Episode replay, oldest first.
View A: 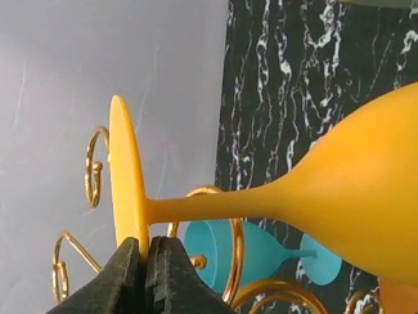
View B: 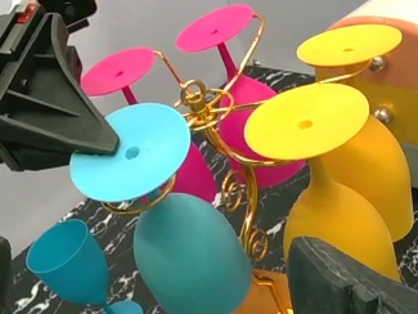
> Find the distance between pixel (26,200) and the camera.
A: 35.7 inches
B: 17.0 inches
A
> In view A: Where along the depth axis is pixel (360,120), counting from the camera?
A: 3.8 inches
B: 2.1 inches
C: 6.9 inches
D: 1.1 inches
C
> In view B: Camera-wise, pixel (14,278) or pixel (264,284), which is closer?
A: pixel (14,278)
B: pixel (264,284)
B
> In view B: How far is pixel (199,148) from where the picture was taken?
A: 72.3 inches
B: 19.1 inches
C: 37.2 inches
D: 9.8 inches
C
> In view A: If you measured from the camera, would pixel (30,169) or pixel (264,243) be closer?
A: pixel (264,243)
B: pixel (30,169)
A
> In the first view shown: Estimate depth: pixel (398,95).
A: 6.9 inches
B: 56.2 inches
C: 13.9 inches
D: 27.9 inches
A
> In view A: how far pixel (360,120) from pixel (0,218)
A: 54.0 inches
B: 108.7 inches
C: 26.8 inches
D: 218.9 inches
C
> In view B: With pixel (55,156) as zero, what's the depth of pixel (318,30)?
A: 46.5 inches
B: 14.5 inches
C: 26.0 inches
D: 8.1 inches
C
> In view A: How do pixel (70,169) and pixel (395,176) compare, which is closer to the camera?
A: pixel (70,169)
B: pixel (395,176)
B
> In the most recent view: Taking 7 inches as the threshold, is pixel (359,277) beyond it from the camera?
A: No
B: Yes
A
